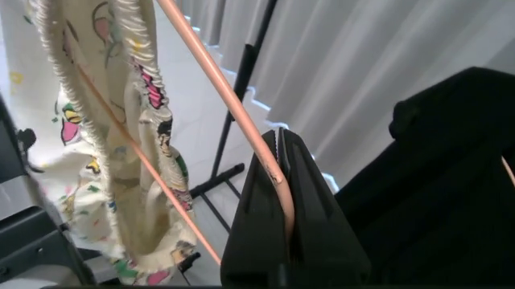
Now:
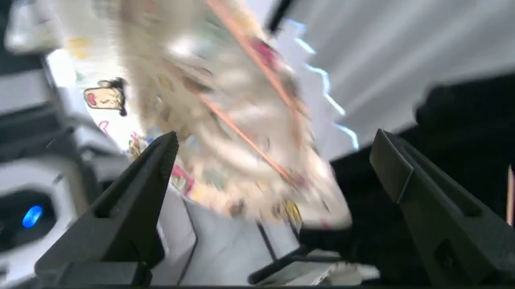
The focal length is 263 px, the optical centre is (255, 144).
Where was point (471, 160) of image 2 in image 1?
[459, 160]
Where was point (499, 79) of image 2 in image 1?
[447, 86]
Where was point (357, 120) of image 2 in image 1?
[335, 158]
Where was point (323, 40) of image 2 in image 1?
[281, 96]
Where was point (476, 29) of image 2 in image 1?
[407, 55]
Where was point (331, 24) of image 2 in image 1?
[284, 81]
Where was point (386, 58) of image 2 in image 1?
[342, 96]
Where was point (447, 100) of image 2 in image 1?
[411, 115]
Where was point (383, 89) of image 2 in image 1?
[349, 124]
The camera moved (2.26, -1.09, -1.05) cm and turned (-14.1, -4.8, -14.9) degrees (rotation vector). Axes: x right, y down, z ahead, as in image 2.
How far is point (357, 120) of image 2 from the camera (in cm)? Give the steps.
Same point in image 1: (335, 158)
Lens distortion: small
Corrected for the turn = (335, 158) rotated by (14.1, 4.8, 14.9) degrees = (362, 117)
Shift in x = 362 - 357 = 5 px, too small to triangulate
Depth by eye ~ 136.9 cm
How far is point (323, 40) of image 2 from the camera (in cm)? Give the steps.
Same point in image 1: (281, 96)
Lens distortion: small
Corrected for the turn = (281, 96) rotated by (14.1, 4.8, 14.9) degrees = (328, 36)
Shift in x = 328 - 323 = 5 px, too small to triangulate
Depth by eye ~ 140.9 cm
